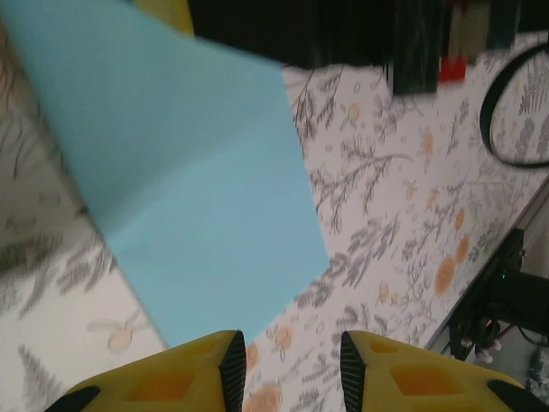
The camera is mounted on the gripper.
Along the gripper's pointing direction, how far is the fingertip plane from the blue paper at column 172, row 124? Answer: 6 cm
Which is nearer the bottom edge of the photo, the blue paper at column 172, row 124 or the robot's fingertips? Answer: the robot's fingertips
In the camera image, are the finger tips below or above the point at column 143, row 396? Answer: above
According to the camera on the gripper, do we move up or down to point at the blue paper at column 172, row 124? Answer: up
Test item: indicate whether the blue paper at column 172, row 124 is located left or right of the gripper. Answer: left
